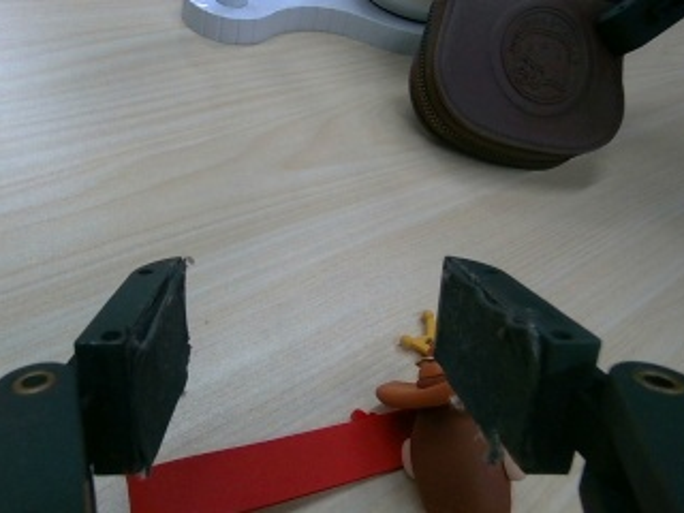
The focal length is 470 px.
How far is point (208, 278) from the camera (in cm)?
17.1
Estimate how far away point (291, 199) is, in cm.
20.5
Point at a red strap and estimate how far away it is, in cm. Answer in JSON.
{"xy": [246, 477], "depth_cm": 12.8}
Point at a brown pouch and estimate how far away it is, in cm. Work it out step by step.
Pixel: (516, 69)
Edge pixels: (411, 84), (620, 84)
Size in pixels = 620 - 411 = 209 px
True size ≈ 11.1 cm
Depth = focal length * true size / size in pixels = 470 * 11.1 / 209 = 25.0 cm
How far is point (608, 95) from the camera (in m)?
0.24
